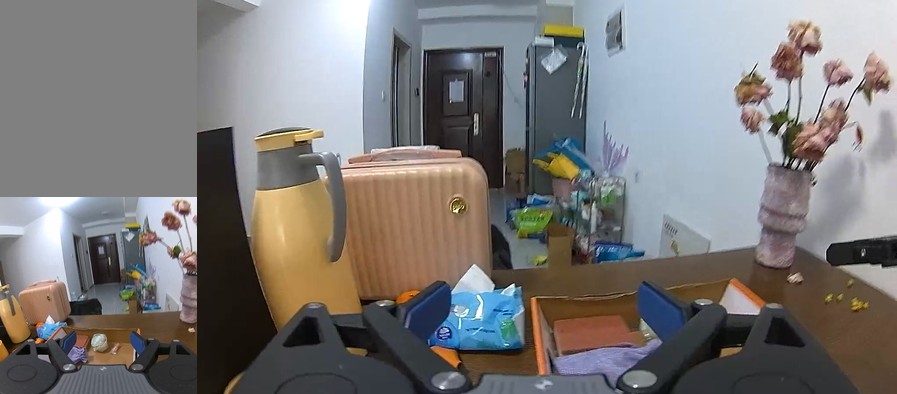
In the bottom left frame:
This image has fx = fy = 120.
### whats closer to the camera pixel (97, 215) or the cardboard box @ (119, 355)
The closer one is the cardboard box @ (119, 355).

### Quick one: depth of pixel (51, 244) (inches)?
Approximately 100.4in.

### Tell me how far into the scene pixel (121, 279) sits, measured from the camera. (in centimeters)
Maybe 463.7cm.

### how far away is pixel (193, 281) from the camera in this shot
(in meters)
0.370m or so.

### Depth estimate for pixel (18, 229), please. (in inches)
Pixel (18, 229) sits about 94.4in away.

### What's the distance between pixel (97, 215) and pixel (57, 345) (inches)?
Roughly 164.7in in a straight line.

